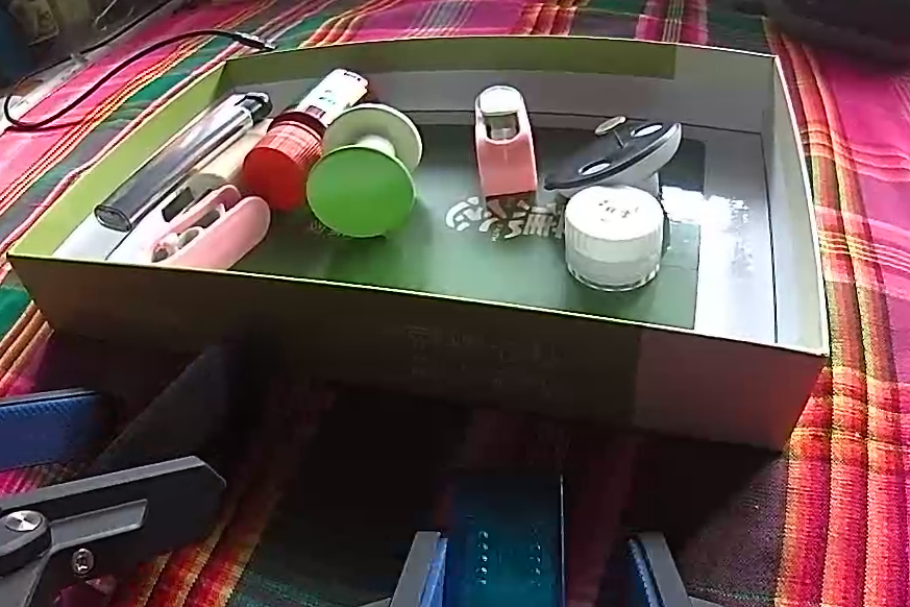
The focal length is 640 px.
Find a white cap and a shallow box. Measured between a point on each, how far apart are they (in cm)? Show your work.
White cap: at (614, 225), depth ≈ 16.6 cm
Shallow box: at (463, 306), depth ≈ 12.8 cm
Offset in the image plane ≈ 4.5 cm
Depth offset = 16.6 - 12.8 = 3.8 cm
Straight-line distance = √(offset in the image plane² + depth offset²) = √(4.5² + 3.8²) = 5.9 cm
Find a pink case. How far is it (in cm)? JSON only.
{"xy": [237, 229], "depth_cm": 18.9}
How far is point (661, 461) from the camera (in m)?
0.144
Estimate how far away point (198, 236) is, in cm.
17.8
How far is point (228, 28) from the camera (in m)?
0.399
